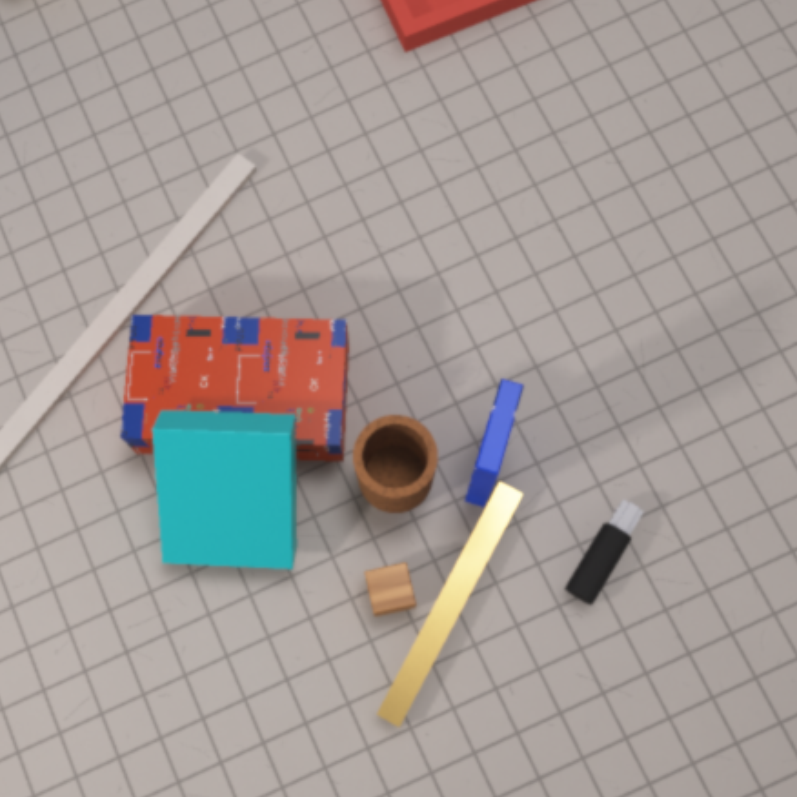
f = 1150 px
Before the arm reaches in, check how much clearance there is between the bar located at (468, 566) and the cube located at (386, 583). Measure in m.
0.008
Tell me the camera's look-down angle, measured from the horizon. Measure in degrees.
75
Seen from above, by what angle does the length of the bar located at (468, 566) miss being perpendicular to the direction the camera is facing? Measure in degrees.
62
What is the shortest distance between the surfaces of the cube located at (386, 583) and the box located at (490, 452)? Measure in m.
0.046
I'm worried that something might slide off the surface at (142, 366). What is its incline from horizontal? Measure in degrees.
0
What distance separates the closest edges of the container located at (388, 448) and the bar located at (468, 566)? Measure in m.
0.030
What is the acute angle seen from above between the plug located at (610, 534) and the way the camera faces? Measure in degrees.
32
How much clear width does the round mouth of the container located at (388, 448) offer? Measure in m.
0.032
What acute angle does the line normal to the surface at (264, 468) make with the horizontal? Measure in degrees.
50
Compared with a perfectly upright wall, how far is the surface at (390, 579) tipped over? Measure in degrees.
90
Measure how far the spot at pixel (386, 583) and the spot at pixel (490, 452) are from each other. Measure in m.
0.097
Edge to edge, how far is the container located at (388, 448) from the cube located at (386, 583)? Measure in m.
0.028
